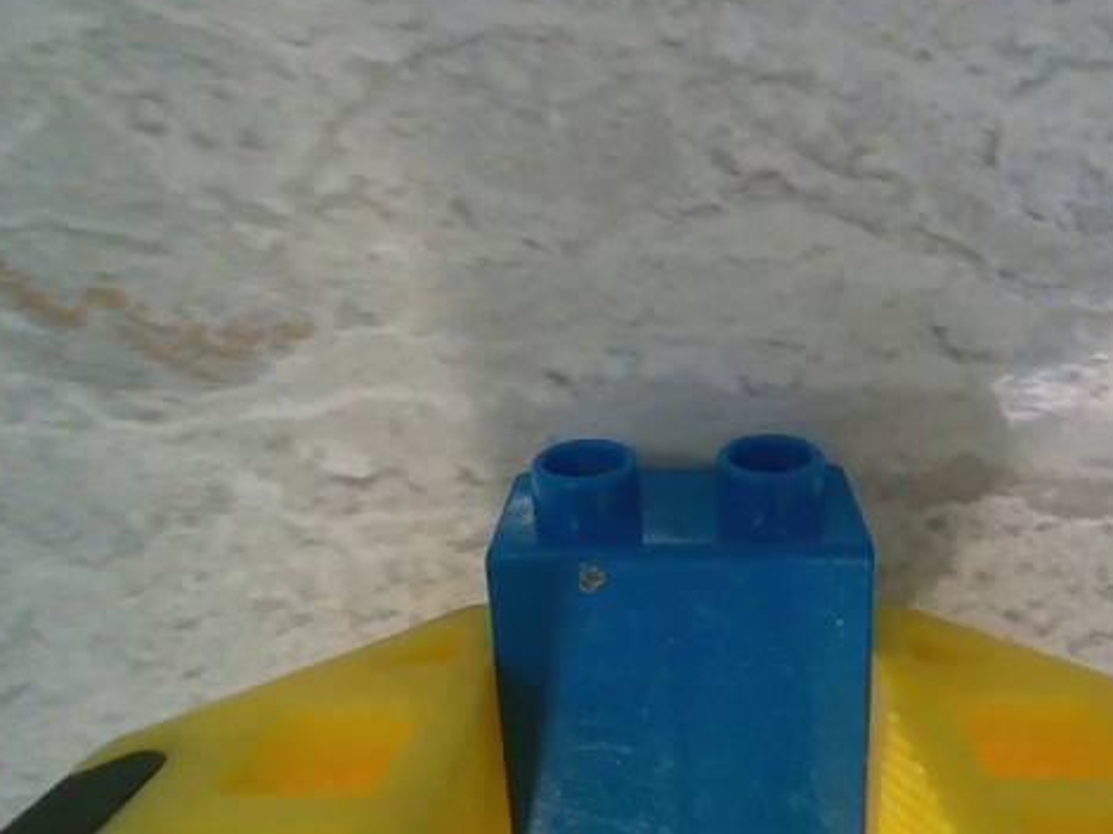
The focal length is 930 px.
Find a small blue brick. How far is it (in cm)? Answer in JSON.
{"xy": [684, 613], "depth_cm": 7.6}
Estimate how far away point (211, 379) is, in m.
0.090
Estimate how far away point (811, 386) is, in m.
0.088
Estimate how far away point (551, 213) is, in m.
0.085
